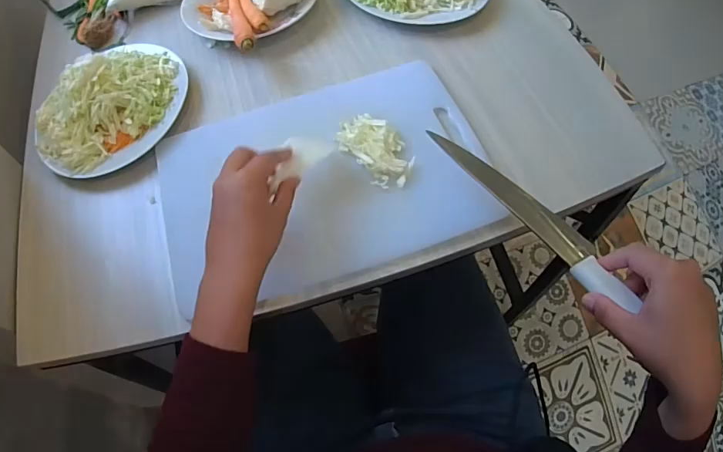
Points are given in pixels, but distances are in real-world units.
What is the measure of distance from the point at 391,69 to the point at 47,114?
0.449 meters

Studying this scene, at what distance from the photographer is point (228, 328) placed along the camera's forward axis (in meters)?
0.366

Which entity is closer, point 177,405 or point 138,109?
point 177,405

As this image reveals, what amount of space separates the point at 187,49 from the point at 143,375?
480mm

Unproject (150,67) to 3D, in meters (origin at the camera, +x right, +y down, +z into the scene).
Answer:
(-0.269, -0.208, 0.550)

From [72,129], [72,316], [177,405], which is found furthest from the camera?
[72,129]

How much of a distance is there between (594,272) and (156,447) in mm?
389

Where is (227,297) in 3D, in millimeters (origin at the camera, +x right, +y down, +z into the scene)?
(-105, 58, 368)

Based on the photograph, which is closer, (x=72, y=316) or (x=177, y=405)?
(x=177, y=405)

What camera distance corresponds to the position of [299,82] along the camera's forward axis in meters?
0.568

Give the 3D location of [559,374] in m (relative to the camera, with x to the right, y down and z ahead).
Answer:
(0.517, 0.370, 1.088)

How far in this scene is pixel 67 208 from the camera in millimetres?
497

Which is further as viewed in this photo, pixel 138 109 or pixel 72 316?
pixel 138 109

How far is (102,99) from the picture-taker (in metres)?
0.489

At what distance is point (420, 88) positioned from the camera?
21.65 inches

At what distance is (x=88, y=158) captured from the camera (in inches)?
19.33

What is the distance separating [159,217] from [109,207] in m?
0.074

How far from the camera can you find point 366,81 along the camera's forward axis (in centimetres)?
56.0

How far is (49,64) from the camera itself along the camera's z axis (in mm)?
617

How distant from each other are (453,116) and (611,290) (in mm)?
277

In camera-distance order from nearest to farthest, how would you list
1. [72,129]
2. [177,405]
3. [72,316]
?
[177,405] < [72,316] < [72,129]

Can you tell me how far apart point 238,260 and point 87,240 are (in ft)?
0.774

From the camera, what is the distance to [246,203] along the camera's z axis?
1.237 feet
